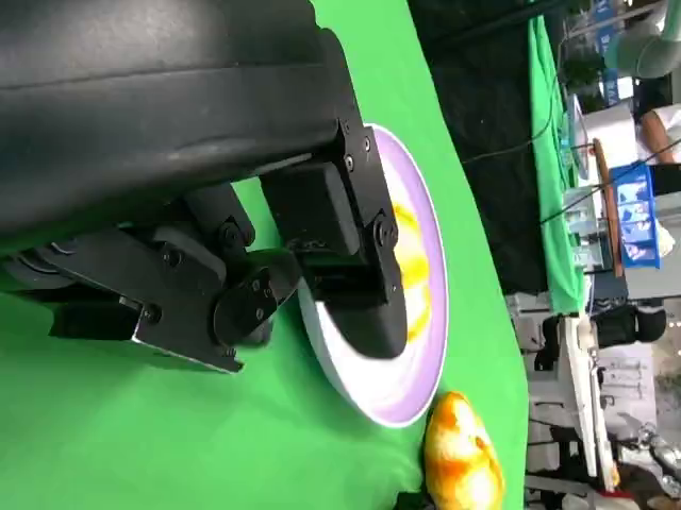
From the viewpoint of this photo, the spot at pixel x=599, y=473 is 229 cm away.
The spot at pixel x=545, y=412 appears at a camera distance of 343 cm.
The distance from the camera to the spot at pixel x=149, y=449 comes out to 14 cm.
